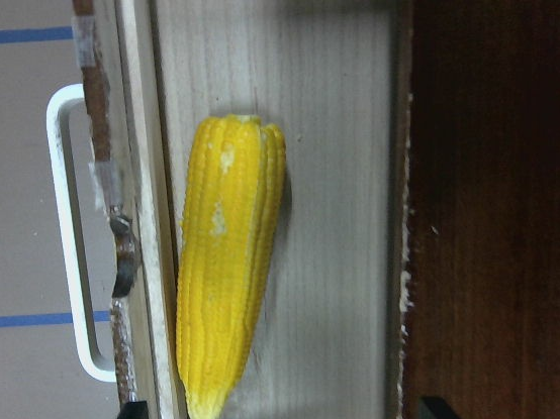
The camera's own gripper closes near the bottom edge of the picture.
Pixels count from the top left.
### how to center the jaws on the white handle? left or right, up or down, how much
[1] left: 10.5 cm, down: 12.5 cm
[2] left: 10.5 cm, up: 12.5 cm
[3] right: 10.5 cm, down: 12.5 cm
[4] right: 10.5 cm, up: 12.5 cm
[2] left: 10.5 cm, up: 12.5 cm

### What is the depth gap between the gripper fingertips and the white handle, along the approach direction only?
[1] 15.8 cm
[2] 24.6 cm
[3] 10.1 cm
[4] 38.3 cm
[3] 10.1 cm

